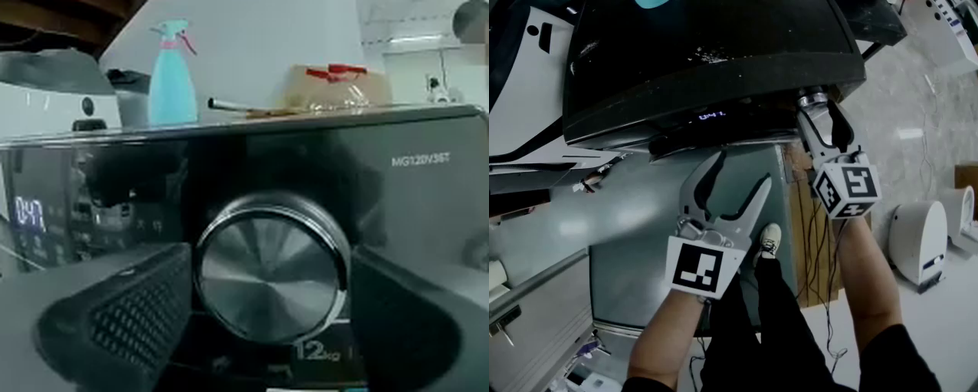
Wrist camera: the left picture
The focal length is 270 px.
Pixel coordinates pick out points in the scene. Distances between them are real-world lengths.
Q: How far is the spot at pixel column 282, row 305 from the spot at pixel column 146, row 139?
A: 9.6 cm
Q: What is the distance between the camera and the spot at pixel column 152, row 22?
A: 161.4 cm
Q: distance from camera to the spot at pixel column 241, row 52?
A: 156.0 cm
Q: I want to know how far the spot at pixel column 322, row 94 is from the spot at pixel column 241, row 52.
A: 93.8 cm
